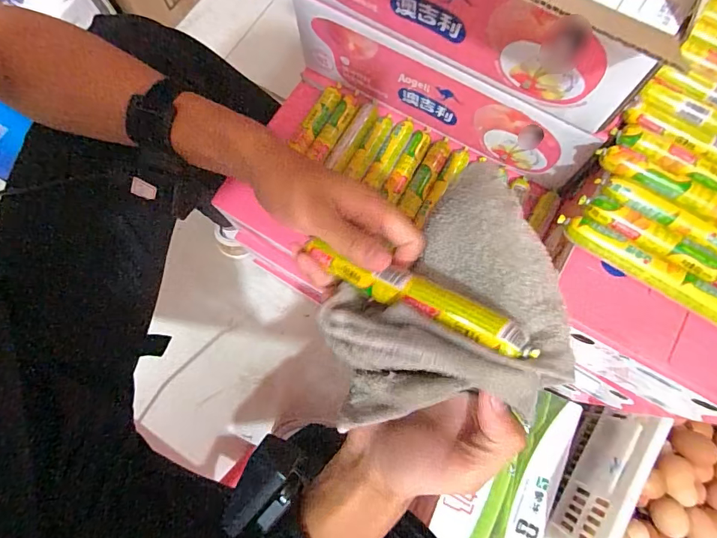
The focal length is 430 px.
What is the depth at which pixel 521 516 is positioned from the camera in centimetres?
63.1

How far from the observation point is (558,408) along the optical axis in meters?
0.667

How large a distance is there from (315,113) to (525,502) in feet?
2.044

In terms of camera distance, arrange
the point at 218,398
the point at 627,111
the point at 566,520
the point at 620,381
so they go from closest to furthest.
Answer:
the point at 627,111 < the point at 620,381 < the point at 566,520 < the point at 218,398

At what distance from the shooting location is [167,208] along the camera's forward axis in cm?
47.6

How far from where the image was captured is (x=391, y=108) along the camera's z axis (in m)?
0.531

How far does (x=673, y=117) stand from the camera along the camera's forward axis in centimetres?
37.3

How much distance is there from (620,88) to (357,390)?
11.90 inches

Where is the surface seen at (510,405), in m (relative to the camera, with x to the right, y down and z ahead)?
(0.075, 0.068, 0.215)

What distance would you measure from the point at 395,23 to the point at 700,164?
0.965ft

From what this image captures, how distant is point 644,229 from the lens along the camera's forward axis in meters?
0.347

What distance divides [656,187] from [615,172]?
3.3cm

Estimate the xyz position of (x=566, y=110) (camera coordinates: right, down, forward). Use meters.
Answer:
(0.183, -0.140, 0.380)

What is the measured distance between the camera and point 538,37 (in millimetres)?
332

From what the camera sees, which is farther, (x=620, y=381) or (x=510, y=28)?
(x=620, y=381)

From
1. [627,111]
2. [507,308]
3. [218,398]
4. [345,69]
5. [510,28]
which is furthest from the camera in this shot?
[218,398]

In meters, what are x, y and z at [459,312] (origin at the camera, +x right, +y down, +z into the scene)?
(0.056, 0.024, 0.238)

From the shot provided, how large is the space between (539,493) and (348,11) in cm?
69.1

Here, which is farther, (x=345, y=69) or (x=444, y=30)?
(x=345, y=69)

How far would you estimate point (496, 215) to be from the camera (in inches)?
10.14

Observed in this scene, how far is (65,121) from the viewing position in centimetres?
34.9

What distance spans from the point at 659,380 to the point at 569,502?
0.363 metres

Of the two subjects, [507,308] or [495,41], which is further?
[495,41]
